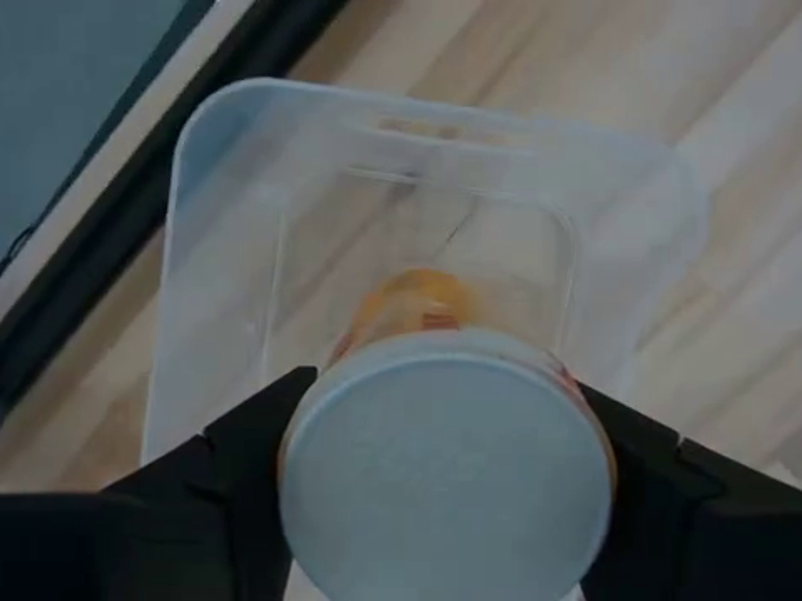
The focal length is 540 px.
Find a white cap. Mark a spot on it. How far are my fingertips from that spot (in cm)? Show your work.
Where the fingertips would meet: pixel (431, 399), depth: about 11.0 cm
White cap: pixel (303, 459), depth: about 6.7 cm
Ahead = object depth - fingertip depth = 6.7 - 11.0 = -4.3 cm
Right of the fingertips: about -2.0 cm
Down from the fingertips: about 0.0 cm
Straight-line distance = sqrt(ahead^2 + right^2 + down^2) = sqrt((-4.3)^2 + (-2.0)^2 + 0.0^2) = 4.7 cm
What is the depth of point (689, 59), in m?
0.199
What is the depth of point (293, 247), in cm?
21.7
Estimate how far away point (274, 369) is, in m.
0.225
